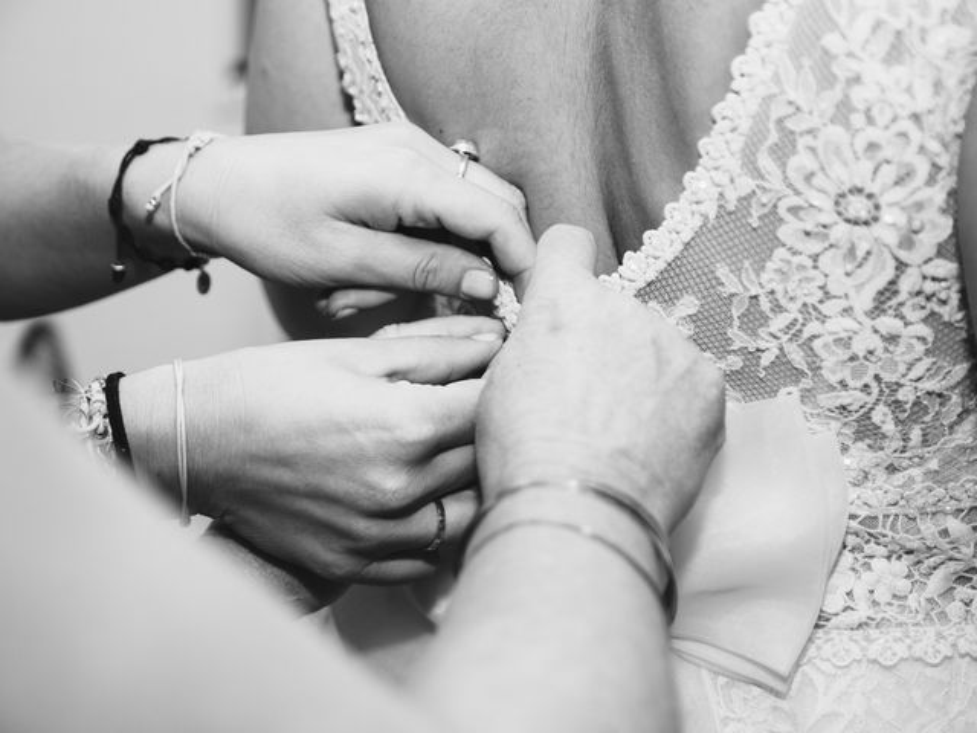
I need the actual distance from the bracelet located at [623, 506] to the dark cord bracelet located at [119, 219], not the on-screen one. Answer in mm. Approx. 295 millimetres
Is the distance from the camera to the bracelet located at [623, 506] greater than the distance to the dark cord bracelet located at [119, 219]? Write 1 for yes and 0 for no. 0
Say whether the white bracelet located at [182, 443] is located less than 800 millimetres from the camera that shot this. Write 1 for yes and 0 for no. 1
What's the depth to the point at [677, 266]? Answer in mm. Approx. 568 millimetres
